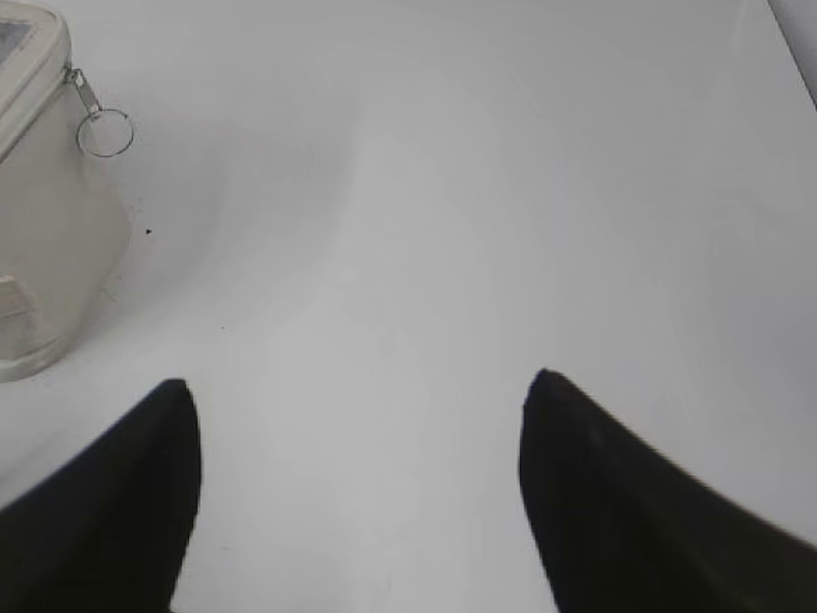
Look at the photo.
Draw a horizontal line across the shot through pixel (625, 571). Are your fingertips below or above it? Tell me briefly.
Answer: In the shot, the fingertips are above pixel (625, 571).
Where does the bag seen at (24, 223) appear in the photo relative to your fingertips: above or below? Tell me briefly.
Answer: In the photo, the bag seen at (24, 223) is above the fingertips.
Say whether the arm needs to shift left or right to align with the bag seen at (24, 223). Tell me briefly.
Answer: Left.
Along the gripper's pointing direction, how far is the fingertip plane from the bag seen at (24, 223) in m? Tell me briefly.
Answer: 0.210 meters ahead.
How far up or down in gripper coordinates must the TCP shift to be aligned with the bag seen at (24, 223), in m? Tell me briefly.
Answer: Move 0.032 meters down.
